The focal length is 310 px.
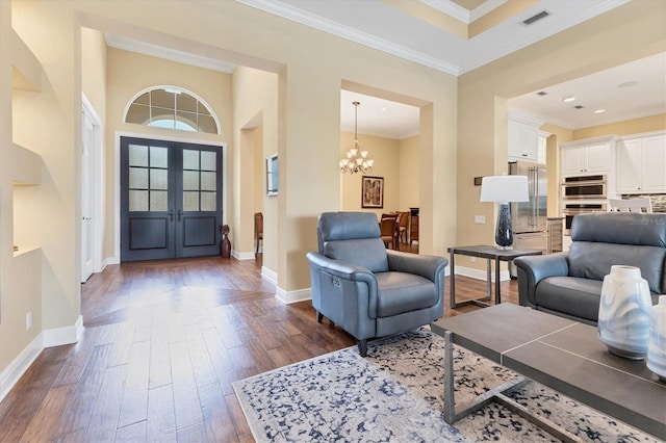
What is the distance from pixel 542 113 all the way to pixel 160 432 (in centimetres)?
818

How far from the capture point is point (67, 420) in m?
1.54

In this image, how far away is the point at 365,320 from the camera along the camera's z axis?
7.20 feet

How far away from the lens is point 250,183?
6363 mm

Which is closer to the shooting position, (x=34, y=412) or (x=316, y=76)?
(x=34, y=412)

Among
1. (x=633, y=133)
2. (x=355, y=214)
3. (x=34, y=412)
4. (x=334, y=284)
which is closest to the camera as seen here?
(x=34, y=412)

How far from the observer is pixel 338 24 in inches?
141

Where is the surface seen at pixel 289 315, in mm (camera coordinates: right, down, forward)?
(-433, 945, 3074)

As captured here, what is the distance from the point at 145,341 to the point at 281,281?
147 centimetres

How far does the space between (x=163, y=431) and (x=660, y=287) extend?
350 cm

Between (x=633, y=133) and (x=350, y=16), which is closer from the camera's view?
(x=350, y=16)

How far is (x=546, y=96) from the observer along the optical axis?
5.57 meters

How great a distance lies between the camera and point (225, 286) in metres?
4.15

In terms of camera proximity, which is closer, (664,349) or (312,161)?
(664,349)

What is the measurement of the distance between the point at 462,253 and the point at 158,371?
292 cm

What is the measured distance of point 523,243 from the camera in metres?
4.67

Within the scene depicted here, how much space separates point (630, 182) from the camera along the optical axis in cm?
655

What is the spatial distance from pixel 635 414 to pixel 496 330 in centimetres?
62

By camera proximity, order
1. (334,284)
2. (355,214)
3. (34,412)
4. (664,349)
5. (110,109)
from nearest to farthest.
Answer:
1. (664,349)
2. (34,412)
3. (334,284)
4. (355,214)
5. (110,109)

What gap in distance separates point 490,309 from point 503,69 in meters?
3.79

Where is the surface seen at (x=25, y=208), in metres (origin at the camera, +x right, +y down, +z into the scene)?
(-2.27, -0.10, 2.26)

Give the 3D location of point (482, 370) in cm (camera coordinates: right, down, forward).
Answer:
(98, 98, 200)

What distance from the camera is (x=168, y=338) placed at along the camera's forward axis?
2.51m
